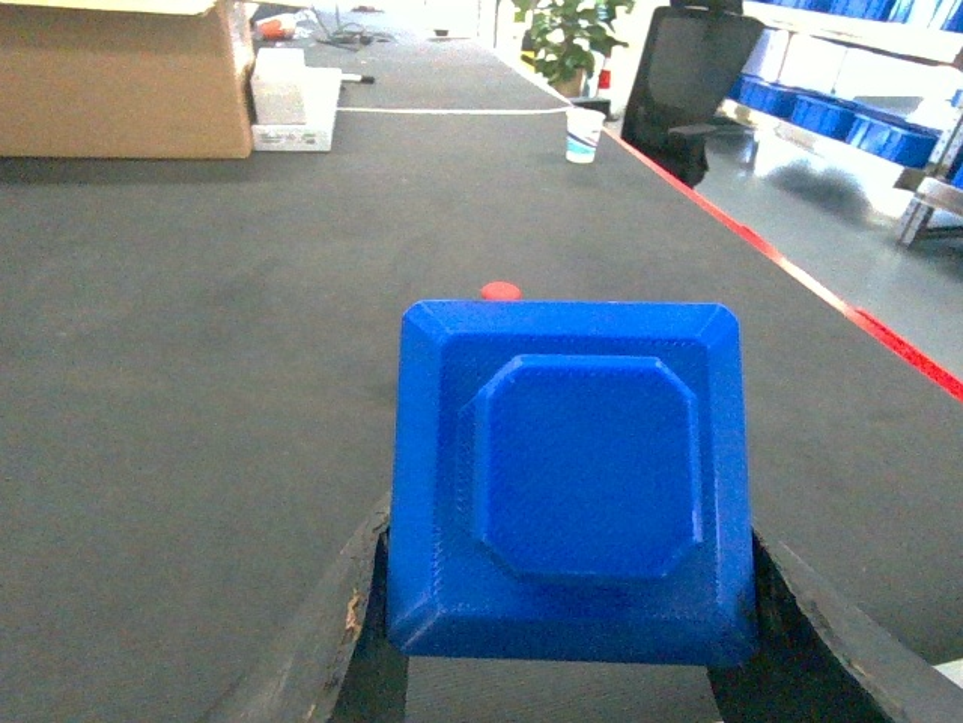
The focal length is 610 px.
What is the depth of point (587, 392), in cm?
7.2
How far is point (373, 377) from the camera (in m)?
0.604
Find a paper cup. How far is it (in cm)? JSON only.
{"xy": [587, 121], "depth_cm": 114.9}
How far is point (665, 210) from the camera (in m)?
1.033
